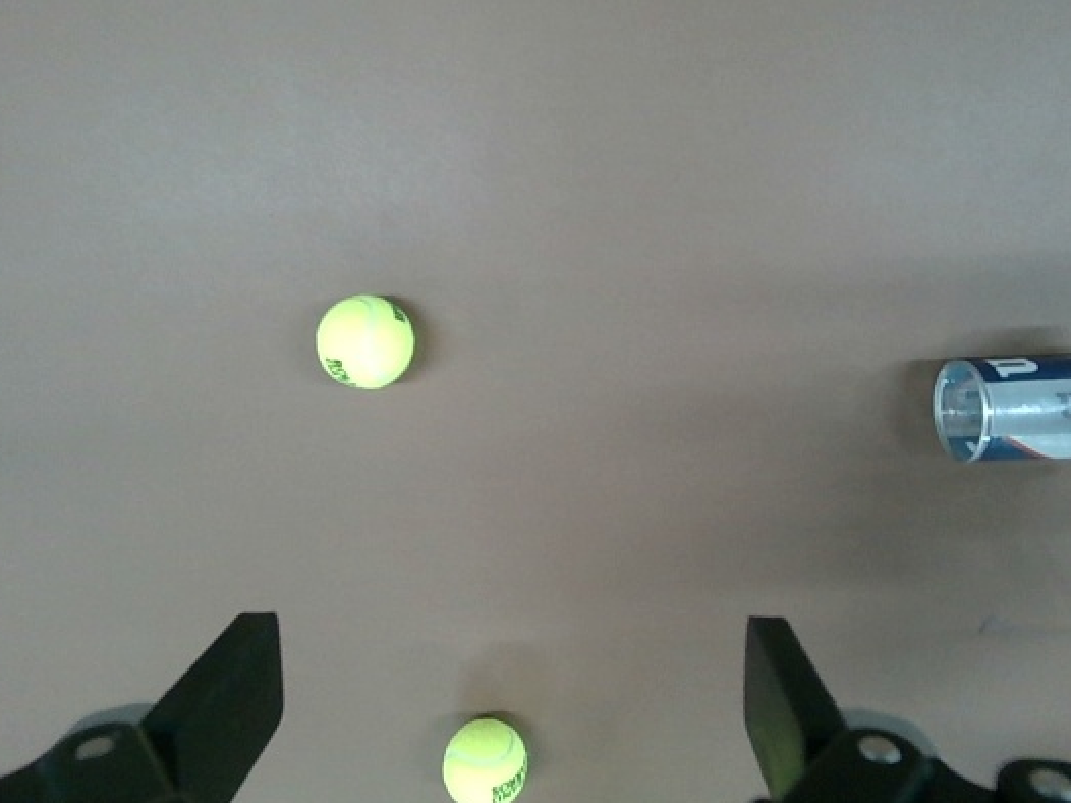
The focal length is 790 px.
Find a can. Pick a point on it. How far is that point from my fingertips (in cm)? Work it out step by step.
Where the fingertips would meet: pixel (512, 662), depth ≈ 16.4 cm
Can: pixel (1051, 406), depth ≈ 53.7 cm
Ahead = object depth - fingertip depth = 53.7 - 16.4 = 37.3 cm
Right of the fingertips ≈ 34.6 cm
Down from the fingertips ≈ -3.3 cm
Straight-line distance = sqrt(ahead^2 + right^2 + down^2) = sqrt(37.3^2 + 34.6^2 + (-3.3)^2) = 51.0 cm
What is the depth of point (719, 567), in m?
0.64
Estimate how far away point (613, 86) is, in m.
0.57
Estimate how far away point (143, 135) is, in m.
0.58
